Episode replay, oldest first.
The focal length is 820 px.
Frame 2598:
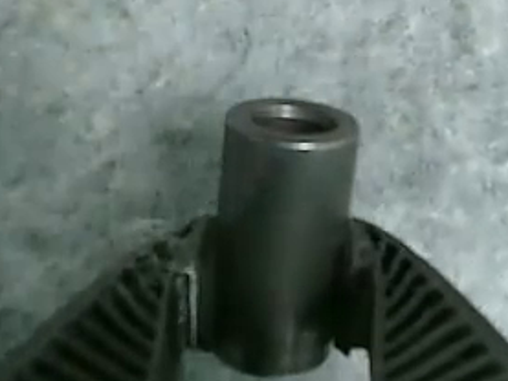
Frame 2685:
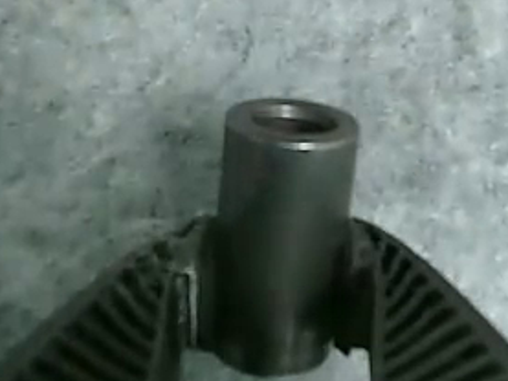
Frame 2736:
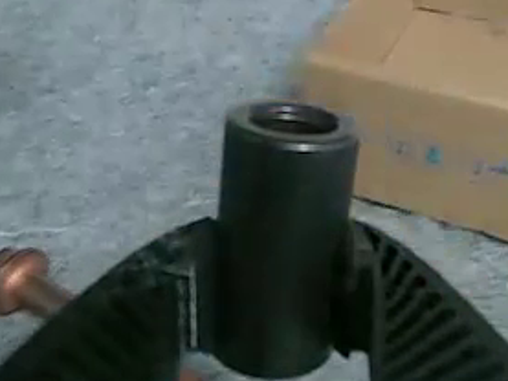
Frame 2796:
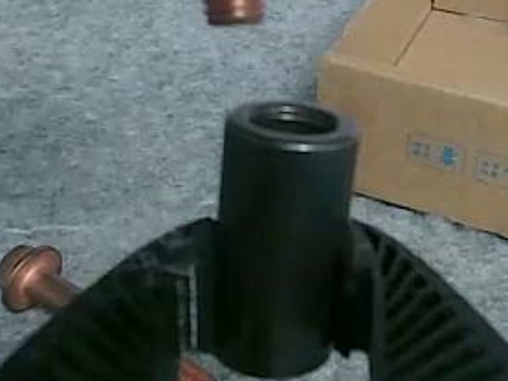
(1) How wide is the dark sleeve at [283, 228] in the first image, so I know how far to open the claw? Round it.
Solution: 2 cm
